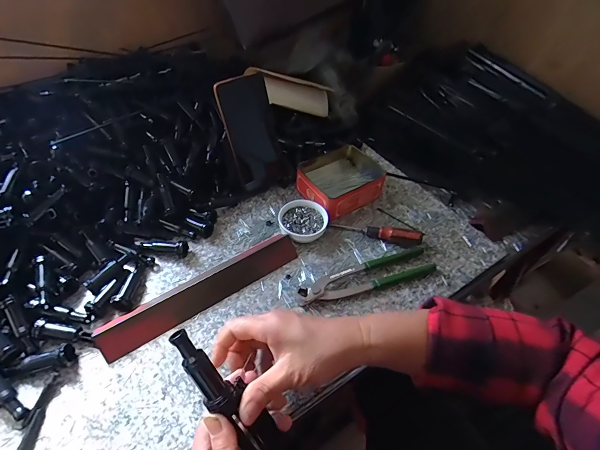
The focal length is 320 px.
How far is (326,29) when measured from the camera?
2.199 ft

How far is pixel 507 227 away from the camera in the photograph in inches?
21.58

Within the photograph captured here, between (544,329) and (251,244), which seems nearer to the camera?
(544,329)

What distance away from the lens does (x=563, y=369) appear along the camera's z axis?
0.278 meters

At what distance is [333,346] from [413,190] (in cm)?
38.7

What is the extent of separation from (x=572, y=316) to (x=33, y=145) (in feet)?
5.812

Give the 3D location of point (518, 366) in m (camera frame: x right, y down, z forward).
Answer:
(0.188, 0.122, 0.281)

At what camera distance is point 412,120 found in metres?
0.655

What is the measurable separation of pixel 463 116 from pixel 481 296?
1.640 feet

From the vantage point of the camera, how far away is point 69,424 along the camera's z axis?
1.041 ft

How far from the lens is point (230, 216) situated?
0.514m

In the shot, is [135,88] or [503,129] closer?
[135,88]

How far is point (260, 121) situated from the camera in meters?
0.511

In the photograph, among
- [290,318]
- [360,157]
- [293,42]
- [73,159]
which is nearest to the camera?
[290,318]

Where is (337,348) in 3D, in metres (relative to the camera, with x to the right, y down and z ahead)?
(0.032, 0.105, 0.275)

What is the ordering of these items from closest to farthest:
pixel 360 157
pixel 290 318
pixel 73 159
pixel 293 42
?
pixel 290 318 < pixel 73 159 < pixel 360 157 < pixel 293 42

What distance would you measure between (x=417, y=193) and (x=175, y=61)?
0.477m

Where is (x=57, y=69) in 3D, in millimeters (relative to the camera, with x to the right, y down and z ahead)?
(-398, -255, 528)

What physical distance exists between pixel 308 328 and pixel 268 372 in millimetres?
49

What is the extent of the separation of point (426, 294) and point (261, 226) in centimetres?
25.5

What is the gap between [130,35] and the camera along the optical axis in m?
0.558

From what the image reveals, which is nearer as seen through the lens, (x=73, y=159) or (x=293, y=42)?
(x=73, y=159)

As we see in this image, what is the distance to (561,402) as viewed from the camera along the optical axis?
0.884 feet
